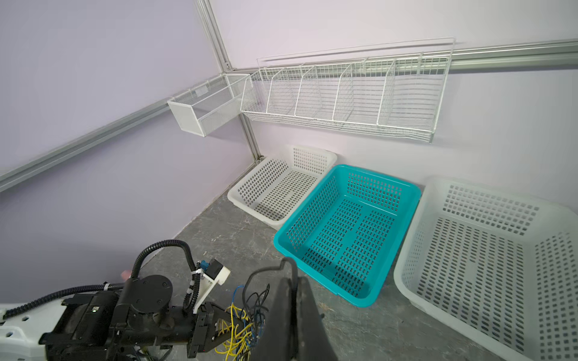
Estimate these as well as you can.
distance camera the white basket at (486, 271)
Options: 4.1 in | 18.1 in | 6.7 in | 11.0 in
18.1 in
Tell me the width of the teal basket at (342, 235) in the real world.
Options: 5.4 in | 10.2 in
10.2 in
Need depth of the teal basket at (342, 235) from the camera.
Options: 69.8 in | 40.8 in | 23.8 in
23.8 in
